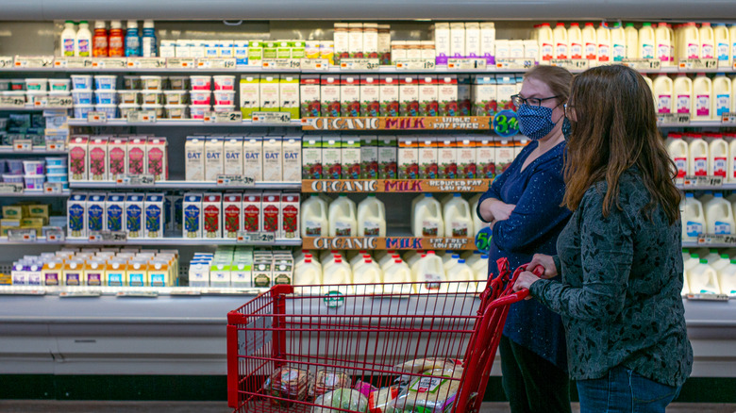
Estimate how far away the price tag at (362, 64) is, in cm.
385.4
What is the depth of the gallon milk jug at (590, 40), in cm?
394.3
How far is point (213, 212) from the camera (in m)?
3.969
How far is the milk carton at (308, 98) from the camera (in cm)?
390.8
